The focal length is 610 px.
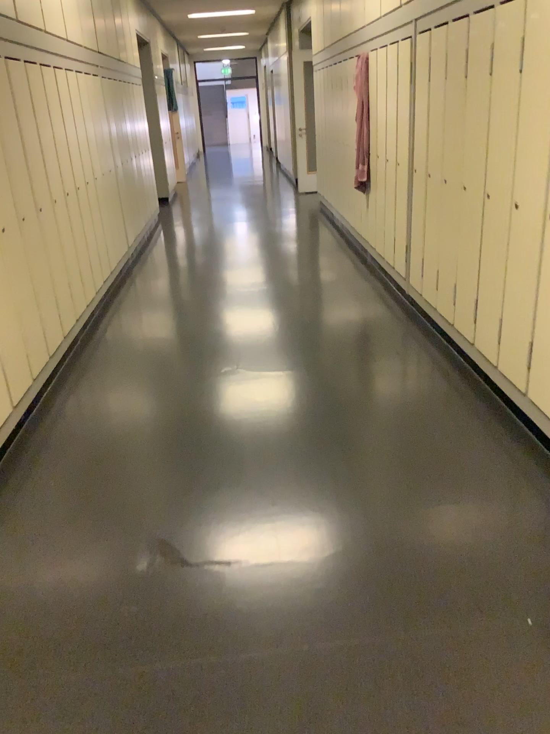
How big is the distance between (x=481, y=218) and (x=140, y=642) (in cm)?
236

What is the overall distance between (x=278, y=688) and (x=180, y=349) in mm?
2554

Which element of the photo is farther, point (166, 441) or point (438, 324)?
point (438, 324)

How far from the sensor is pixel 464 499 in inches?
92.1

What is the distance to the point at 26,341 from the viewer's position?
313 centimetres

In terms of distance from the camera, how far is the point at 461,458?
2596 millimetres

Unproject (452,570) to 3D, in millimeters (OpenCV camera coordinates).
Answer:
(586, 693, 1998)

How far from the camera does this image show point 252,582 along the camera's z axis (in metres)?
2.00

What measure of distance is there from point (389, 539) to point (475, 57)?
223 centimetres

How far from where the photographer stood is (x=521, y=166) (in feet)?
8.21

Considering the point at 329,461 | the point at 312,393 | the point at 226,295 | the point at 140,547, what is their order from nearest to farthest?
the point at 140,547
the point at 329,461
the point at 312,393
the point at 226,295

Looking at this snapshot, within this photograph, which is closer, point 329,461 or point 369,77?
point 329,461

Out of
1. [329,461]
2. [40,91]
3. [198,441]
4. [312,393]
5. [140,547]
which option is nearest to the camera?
[140,547]

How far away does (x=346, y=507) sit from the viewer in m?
2.34

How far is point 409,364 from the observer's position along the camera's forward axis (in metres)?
3.49

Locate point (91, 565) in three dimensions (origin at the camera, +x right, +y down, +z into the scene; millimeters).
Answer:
(-638, 721, 2137)

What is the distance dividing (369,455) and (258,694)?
1219 millimetres

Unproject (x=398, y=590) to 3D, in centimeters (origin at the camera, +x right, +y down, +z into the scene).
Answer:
(39, 73, 193)

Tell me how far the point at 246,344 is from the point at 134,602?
219 centimetres

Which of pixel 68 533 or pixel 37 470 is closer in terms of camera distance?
pixel 68 533

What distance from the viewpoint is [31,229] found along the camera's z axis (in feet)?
10.8

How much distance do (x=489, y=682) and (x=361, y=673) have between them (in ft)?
1.10

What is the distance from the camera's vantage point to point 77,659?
1760 millimetres
